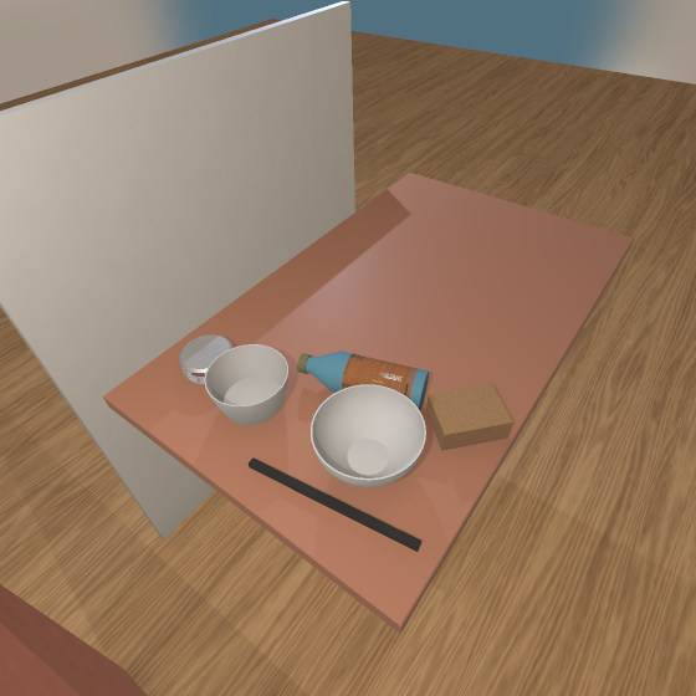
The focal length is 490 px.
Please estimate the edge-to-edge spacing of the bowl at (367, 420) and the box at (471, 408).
33 mm.

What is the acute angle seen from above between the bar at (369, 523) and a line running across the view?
28 deg.

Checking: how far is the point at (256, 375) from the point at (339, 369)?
148 mm.

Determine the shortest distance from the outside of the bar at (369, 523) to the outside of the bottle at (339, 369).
144 mm.

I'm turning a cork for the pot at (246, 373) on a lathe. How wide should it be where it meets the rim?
117 mm.

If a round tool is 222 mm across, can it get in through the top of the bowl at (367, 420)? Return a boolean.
False

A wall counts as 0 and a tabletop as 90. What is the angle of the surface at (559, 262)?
90 deg.

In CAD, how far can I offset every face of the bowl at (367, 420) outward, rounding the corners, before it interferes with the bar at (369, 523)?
26 mm.

